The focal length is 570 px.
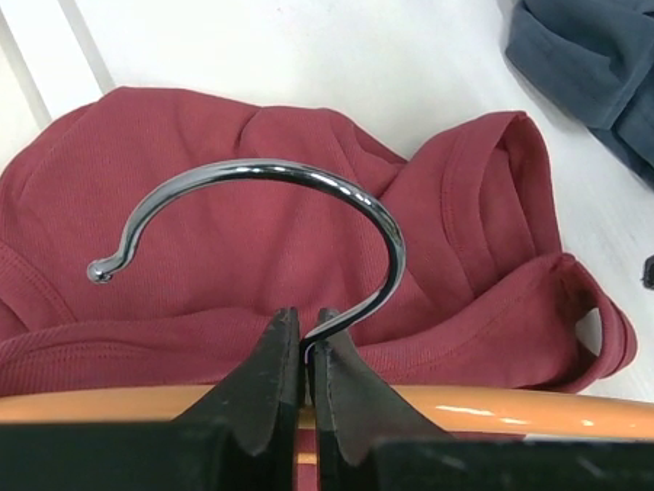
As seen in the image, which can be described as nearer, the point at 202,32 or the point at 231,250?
the point at 231,250

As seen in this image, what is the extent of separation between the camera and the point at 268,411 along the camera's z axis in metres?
0.082

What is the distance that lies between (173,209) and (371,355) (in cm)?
11.6

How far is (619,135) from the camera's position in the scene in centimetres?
37.1

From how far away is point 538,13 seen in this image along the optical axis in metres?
0.363

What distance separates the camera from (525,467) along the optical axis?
0.033 m

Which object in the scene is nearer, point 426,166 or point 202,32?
point 426,166

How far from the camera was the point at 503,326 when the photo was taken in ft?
0.919

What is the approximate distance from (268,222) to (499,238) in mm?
122

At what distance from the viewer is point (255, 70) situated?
331 millimetres

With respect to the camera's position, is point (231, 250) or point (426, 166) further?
point (426, 166)

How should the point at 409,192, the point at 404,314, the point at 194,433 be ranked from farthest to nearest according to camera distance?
1. the point at 409,192
2. the point at 404,314
3. the point at 194,433

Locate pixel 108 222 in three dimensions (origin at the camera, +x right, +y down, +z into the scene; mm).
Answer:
(-101, -10, 259)

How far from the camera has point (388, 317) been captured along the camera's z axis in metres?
0.274

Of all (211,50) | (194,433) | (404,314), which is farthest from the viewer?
(211,50)

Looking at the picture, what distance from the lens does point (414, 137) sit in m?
0.342

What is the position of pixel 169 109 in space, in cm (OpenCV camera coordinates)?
(-8.0, -6.9, 28.6)

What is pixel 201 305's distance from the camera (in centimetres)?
26.4

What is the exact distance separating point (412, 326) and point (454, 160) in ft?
0.300

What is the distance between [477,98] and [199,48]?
0.172 metres

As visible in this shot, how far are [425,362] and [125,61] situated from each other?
0.229 metres

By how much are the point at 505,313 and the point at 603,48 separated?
0.574 feet

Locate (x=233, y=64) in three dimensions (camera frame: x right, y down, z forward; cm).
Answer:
(-5.5, -10.5, 32.9)
